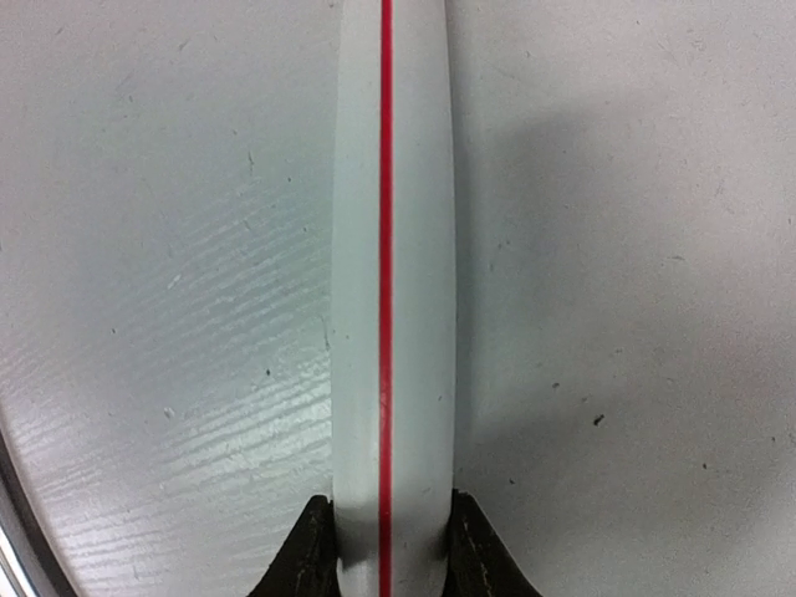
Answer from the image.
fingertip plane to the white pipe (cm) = 2.3
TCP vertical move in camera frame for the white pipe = up
